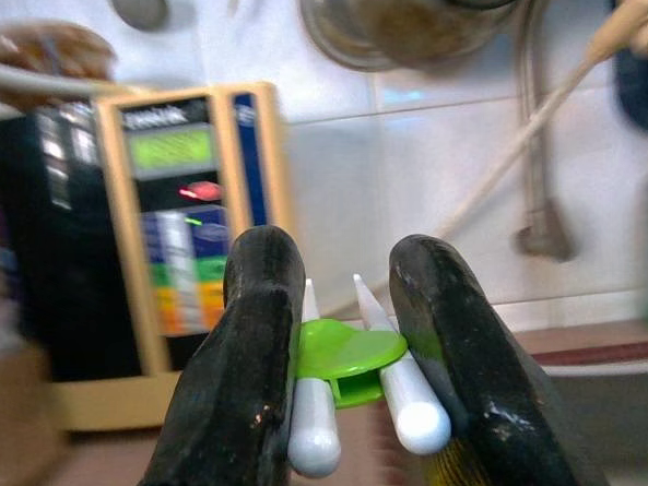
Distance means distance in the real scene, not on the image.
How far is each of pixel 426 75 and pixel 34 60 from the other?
0.388 m

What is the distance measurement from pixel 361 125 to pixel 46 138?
31.2 cm

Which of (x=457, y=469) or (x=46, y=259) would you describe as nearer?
(x=457, y=469)

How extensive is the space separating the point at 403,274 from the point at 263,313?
3.3 cm

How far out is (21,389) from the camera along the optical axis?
31.2cm

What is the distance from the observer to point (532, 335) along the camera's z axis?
51.2 centimetres

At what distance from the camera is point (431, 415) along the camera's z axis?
0.064 meters

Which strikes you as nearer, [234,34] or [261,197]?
[261,197]

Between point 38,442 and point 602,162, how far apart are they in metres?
0.606

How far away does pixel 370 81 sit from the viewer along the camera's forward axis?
19.78 inches

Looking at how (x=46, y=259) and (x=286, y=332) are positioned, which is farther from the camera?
(x=46, y=259)

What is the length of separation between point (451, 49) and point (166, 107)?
260 millimetres

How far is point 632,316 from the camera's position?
520mm

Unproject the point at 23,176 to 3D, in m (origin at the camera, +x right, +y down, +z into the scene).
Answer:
(-0.238, -0.053, 0.344)

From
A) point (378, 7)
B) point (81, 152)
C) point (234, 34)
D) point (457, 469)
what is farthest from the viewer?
point (234, 34)

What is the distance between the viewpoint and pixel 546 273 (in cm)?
51.6

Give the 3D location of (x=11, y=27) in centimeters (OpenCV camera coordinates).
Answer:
(-26.6, -18.3, 37.0)

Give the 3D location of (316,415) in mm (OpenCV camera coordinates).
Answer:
(-1, 26, 67)

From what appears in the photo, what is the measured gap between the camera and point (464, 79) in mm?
500

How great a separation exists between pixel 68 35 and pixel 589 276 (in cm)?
59.5

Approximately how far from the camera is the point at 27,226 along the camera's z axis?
1.137 ft

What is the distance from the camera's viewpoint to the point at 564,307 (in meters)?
0.521

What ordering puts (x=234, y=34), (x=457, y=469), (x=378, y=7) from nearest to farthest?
(x=457, y=469), (x=378, y=7), (x=234, y=34)
